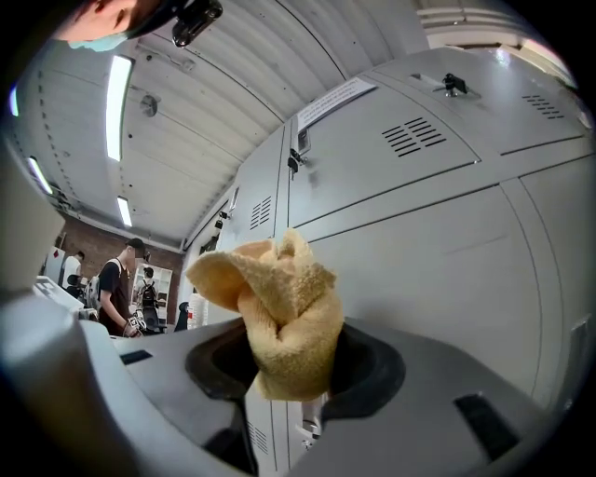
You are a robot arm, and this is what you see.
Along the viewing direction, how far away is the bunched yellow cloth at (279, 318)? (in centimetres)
6.8 centimetres
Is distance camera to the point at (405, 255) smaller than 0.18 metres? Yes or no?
Yes
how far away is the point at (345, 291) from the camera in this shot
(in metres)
0.131 metres
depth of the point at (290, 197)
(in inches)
9.4 inches
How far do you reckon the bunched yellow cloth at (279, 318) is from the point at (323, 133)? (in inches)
12.3 inches
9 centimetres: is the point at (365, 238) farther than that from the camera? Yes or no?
Yes
